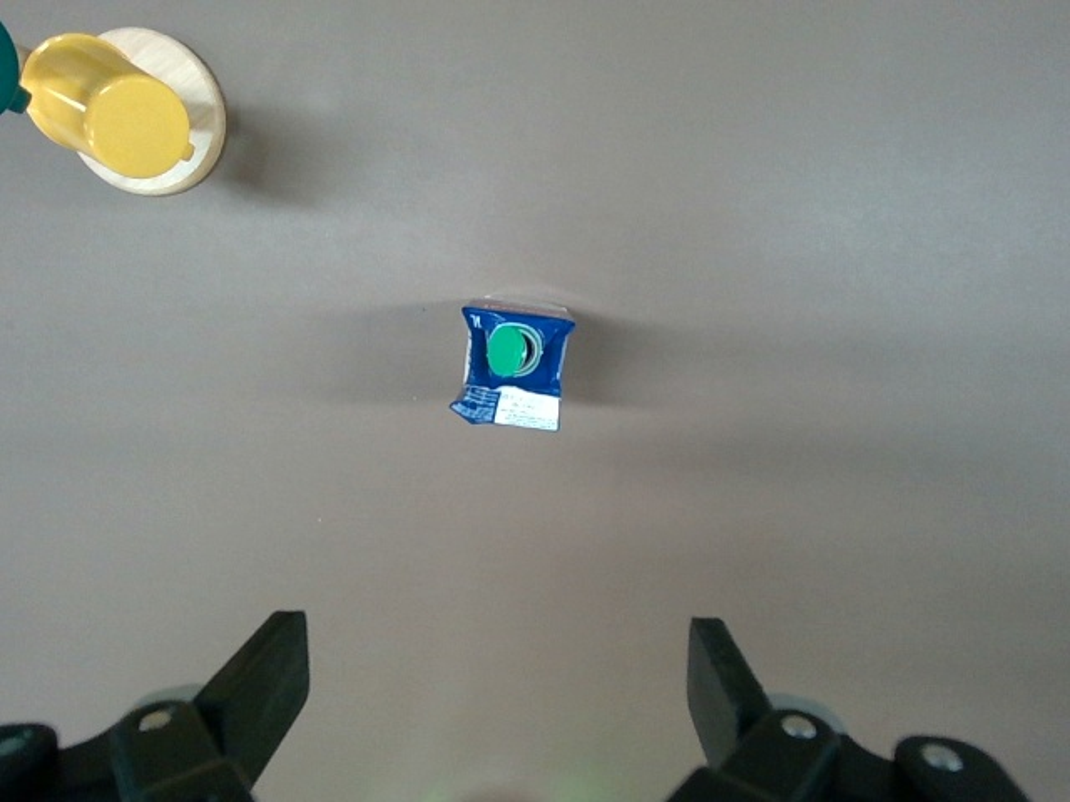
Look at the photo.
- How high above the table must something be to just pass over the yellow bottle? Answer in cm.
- 16.7 centimeters
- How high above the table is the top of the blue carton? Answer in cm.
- 20.4 centimeters
